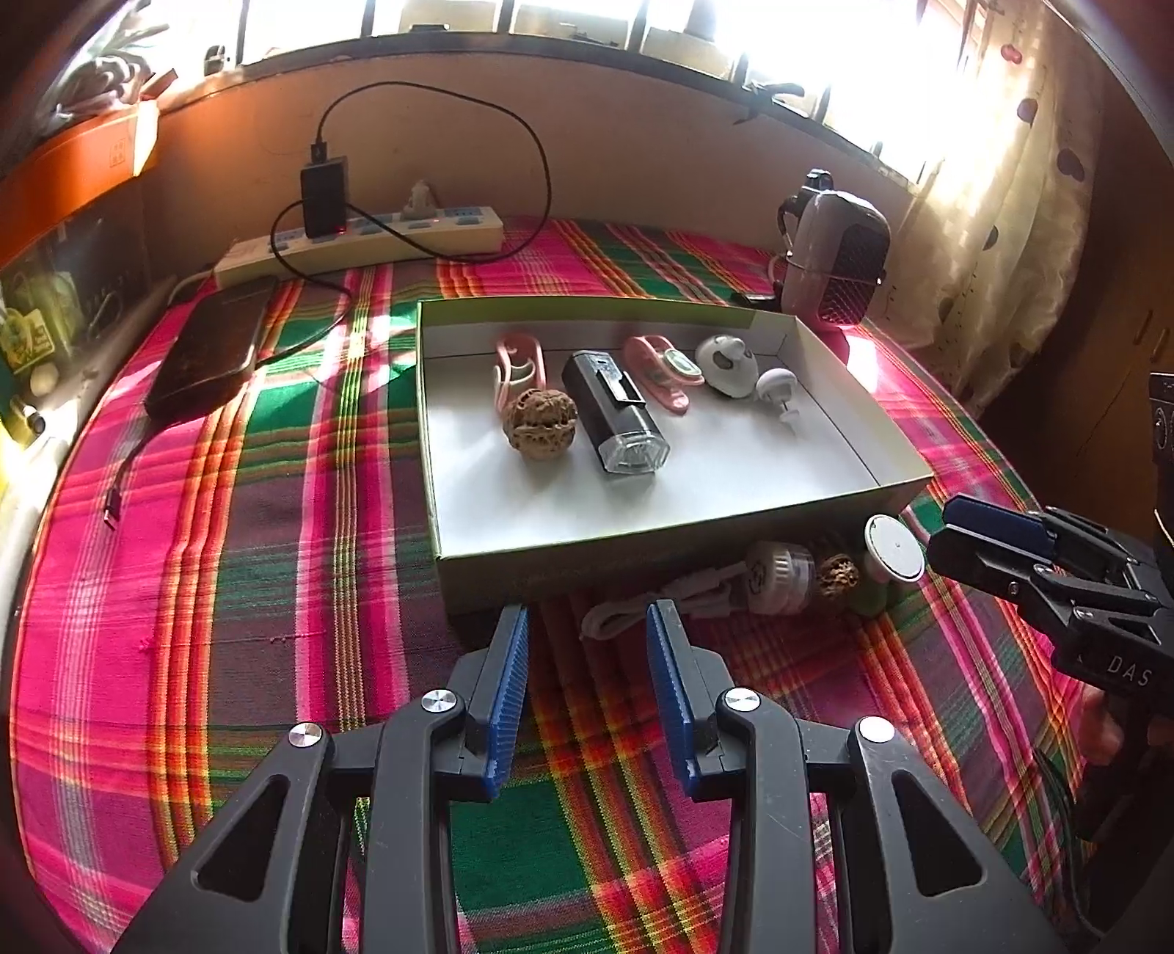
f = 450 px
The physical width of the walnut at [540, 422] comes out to 3 centimeters.
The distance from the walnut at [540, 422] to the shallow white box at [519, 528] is 4 centimeters.
